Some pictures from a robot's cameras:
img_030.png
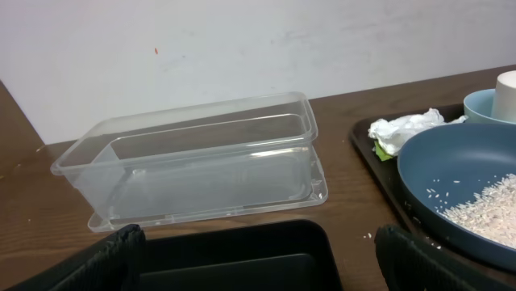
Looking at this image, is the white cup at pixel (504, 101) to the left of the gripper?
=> no
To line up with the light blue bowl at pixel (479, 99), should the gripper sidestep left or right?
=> right
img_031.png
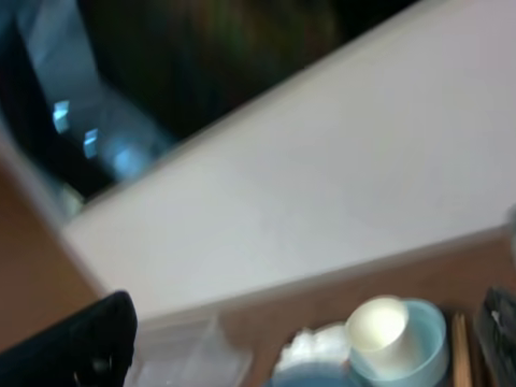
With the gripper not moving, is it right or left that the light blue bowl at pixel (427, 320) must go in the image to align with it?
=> left
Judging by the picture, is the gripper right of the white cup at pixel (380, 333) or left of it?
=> left
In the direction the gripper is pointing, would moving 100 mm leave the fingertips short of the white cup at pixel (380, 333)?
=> yes
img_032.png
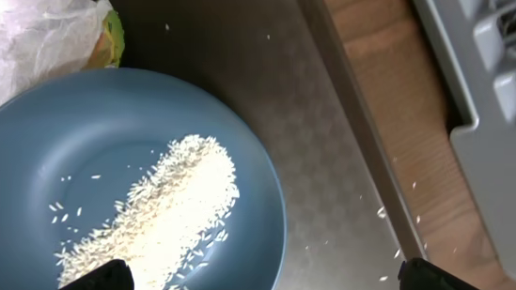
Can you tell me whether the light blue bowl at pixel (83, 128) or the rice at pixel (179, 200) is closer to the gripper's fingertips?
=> the rice
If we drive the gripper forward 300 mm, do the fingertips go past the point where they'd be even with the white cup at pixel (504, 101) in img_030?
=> yes
